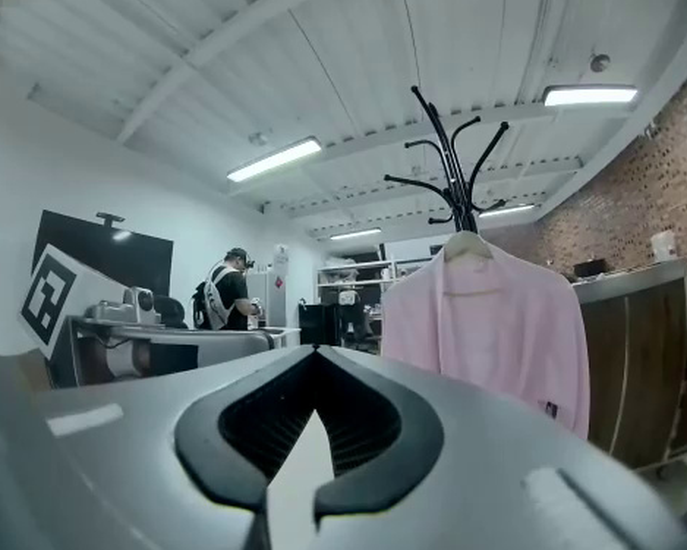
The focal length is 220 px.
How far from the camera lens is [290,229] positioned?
14.033 ft

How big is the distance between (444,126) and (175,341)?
2681 millimetres

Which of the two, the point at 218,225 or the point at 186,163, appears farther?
the point at 218,225

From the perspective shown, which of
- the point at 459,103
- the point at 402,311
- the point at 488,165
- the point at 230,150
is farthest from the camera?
the point at 488,165

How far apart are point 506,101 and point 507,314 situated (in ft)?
8.477

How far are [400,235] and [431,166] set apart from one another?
1.856m

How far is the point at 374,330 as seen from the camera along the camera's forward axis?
13.694ft

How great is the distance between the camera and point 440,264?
504mm

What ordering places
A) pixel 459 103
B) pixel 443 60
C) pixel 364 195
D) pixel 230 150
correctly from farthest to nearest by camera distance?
pixel 364 195 → pixel 230 150 → pixel 459 103 → pixel 443 60

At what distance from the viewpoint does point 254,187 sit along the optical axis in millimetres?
2864

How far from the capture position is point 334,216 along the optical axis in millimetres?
4266

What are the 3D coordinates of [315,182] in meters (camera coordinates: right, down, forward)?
(-0.405, -1.377, 3.086)

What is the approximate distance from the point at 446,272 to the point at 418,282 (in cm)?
7.4

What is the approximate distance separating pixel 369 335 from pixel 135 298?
400.8 centimetres

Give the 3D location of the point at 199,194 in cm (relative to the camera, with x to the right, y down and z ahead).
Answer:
(-202.9, -110.2, 259.7)

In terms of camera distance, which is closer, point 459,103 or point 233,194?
point 459,103

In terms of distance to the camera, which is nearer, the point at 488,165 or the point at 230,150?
the point at 230,150

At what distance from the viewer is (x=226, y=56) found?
104.0cm

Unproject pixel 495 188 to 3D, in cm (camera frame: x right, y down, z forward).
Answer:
(299.0, -156.6, 366.9)

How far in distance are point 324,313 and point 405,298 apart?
2.269 metres

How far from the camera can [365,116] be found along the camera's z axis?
1.929 metres

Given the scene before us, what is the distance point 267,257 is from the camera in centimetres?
373.6

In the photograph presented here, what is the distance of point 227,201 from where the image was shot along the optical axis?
3.067 m
